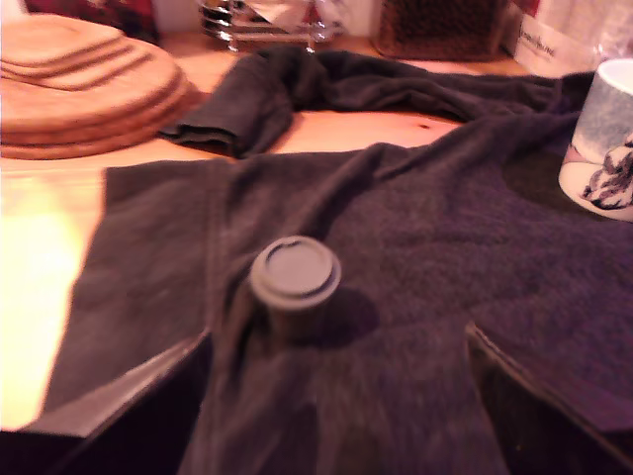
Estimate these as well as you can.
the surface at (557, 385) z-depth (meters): 0.077
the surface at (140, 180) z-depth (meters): 0.270
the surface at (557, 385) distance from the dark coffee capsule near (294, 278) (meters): 0.111
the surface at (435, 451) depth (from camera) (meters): 0.165
